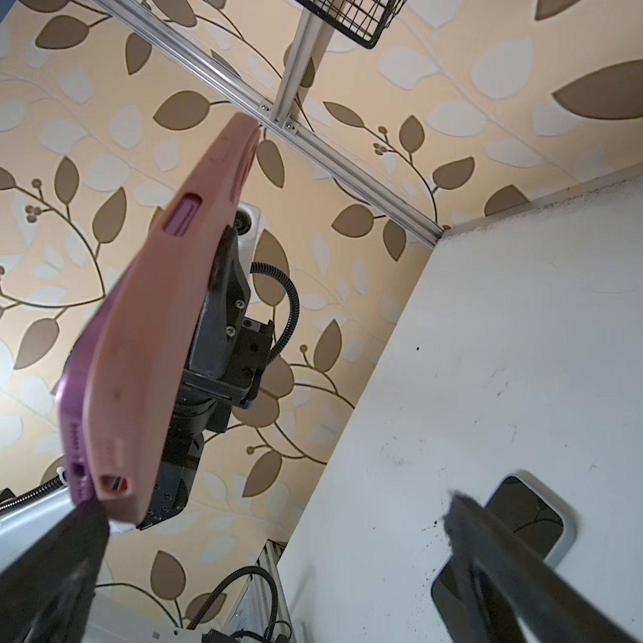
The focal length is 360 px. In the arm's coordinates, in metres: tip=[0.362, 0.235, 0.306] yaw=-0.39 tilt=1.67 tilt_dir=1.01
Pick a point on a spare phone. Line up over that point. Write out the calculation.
Spare phone: at (528, 518)
Where the gripper would land: right of the image
Gap right in the image ≈ -0.028 m
Gap up in the image ≈ 0.186 m
Image right, in the arm's axes = (cos(yaw), sin(yaw)) = (cos(-0.39), sin(-0.39)) = (0.925, -0.380)
Image up, in the arm's axes = (-sin(yaw), cos(yaw)) = (0.380, 0.925)
Move = gap right × image right + gap up × image up = -0.028 × (0.925, -0.380) + 0.186 × (0.380, 0.925) = (0.045, 0.183) m
Goal = tip + move = (0.362, 0.235) + (0.045, 0.183) = (0.407, 0.418) m
Length of the move = √(0.045² + 0.183²) = 0.188 m
Lined up before moving (within 0.02 m)? 0.188 ≥ 0.02, so no
